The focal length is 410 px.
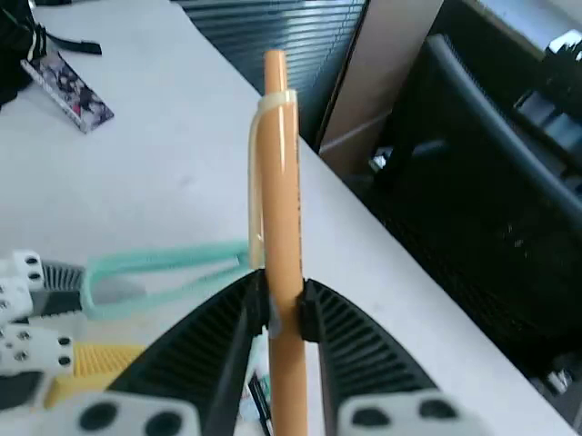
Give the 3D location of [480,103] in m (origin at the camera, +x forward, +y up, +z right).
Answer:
(0.473, 0.133, 0.207)

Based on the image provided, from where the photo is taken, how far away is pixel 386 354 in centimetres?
9.6

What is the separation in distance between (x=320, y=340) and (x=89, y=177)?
44.3 cm

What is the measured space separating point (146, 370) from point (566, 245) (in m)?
0.533

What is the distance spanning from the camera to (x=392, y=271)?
532 mm

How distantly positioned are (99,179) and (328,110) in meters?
0.814

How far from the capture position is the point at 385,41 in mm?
1128

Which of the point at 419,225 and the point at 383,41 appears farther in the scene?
the point at 383,41

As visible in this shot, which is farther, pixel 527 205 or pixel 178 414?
pixel 527 205

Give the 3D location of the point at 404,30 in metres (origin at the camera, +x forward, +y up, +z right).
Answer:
(1.159, 0.529, 0.291)

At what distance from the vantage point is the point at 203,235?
0.473m

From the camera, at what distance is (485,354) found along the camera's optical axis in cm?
50.3

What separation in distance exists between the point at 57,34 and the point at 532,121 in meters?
1.016

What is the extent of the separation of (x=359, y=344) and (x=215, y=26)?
2.917 feet

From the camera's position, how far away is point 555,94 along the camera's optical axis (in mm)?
1032

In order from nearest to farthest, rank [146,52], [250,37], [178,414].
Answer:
[178,414], [146,52], [250,37]

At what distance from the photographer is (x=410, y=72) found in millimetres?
1359

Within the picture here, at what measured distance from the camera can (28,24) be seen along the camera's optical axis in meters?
0.449

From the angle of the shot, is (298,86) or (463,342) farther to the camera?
(298,86)

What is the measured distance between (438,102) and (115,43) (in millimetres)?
471

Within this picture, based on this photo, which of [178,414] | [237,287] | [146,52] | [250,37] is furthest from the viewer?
[250,37]

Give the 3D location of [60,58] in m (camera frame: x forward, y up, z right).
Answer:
(0.504, 0.196, -0.295)

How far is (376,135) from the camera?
149.9 centimetres
